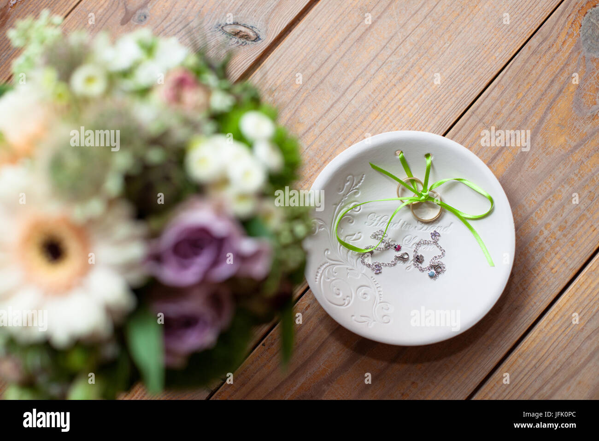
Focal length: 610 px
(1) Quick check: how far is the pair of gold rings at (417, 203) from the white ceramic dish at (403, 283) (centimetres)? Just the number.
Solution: 5
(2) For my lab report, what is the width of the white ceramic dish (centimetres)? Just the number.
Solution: 13
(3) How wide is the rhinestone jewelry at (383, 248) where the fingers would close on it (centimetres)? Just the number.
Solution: 3
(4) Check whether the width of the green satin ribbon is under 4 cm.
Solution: no
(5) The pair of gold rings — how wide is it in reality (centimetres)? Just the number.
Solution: 2
